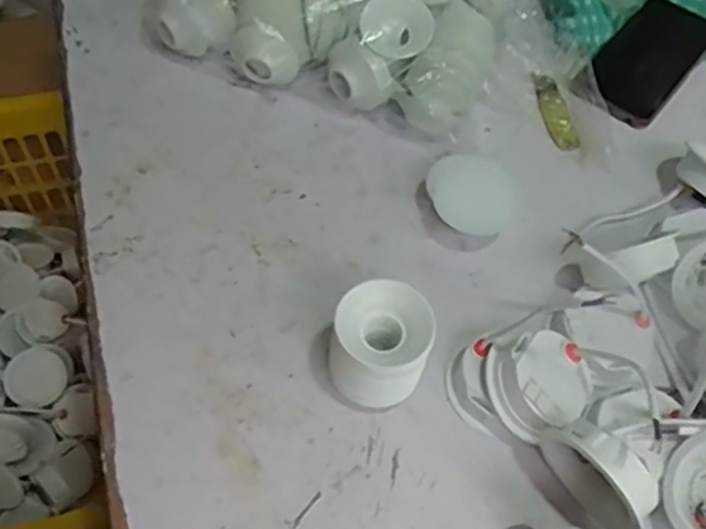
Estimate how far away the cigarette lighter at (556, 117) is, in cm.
61.3
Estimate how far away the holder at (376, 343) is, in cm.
44.5
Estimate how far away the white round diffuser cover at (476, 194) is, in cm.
53.6
